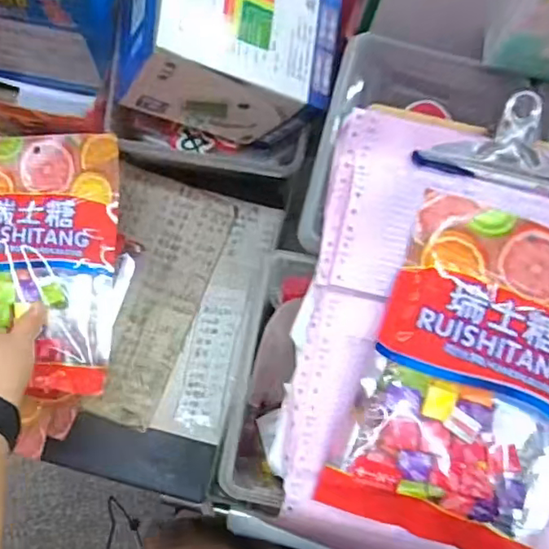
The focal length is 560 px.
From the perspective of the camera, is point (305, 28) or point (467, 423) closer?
point (467, 423)

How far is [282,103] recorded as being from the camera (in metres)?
0.514

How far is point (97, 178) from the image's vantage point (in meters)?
0.555

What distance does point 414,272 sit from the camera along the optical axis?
17.06 inches

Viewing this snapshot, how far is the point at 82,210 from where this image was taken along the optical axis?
21.61 inches

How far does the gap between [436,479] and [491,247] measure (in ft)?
0.574

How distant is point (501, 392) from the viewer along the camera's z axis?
1.349ft

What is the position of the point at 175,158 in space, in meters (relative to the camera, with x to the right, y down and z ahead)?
(-0.104, -0.113, 0.595)

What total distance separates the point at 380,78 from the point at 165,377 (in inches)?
13.88

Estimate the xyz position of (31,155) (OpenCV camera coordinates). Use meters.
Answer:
(-0.240, -0.112, 0.557)

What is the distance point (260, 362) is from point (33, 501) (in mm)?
931

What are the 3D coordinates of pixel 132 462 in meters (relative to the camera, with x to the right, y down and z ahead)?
(-0.154, 0.203, 0.568)

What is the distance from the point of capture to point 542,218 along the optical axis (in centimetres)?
46.2

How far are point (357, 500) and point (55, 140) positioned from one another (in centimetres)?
43.2

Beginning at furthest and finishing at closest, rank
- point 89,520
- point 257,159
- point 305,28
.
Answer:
1. point 89,520
2. point 257,159
3. point 305,28

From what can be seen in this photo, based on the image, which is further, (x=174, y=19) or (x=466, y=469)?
(x=174, y=19)

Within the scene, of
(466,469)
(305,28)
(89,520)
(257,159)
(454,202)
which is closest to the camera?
(466,469)

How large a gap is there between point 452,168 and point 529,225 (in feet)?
0.234

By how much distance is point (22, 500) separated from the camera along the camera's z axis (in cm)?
112.6

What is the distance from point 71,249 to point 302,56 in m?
0.270

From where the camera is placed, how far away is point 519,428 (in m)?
0.412

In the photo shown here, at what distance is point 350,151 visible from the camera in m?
0.454
